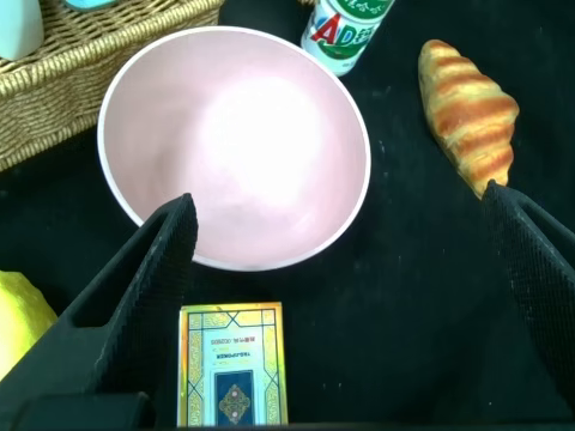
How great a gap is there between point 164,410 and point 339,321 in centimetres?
11.9

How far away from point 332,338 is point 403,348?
0.175 feet

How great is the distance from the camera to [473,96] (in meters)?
0.313

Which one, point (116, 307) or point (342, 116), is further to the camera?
point (342, 116)

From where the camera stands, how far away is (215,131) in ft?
0.897

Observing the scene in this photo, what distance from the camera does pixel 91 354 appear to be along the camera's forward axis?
68mm

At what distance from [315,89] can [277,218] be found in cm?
8.9

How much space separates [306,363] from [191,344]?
0.244 feet

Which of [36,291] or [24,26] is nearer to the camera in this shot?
[36,291]

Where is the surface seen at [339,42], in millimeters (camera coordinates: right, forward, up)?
(41, 300, 136)

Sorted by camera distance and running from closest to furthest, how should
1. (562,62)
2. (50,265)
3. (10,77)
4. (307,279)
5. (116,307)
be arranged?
1. (116,307)
2. (10,77)
3. (50,265)
4. (307,279)
5. (562,62)

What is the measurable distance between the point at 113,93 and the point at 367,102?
8.32 inches

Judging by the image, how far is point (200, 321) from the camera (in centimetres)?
22.8

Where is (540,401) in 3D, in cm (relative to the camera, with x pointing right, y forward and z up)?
(19.1, 27.9, -14.0)

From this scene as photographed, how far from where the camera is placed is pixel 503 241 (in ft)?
0.341

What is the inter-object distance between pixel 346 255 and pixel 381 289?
0.115 ft

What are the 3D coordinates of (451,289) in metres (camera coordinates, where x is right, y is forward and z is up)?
(0.127, 0.294, -0.057)

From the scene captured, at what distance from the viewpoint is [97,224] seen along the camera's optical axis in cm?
24.5

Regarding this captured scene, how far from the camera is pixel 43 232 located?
237 millimetres

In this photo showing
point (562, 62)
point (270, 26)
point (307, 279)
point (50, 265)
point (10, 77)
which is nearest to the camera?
point (10, 77)

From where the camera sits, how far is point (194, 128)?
0.267 m

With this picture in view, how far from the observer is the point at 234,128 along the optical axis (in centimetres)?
27.6

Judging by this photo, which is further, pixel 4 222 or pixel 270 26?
pixel 270 26
